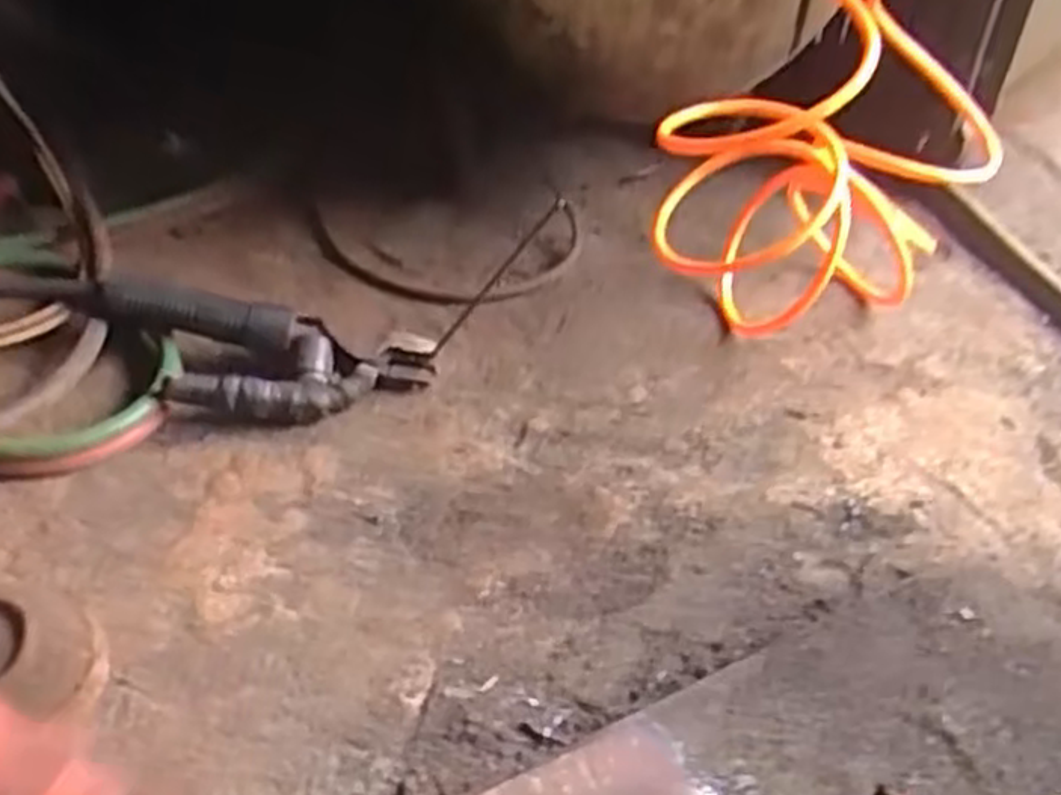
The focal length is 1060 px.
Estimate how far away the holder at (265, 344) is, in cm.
73.6
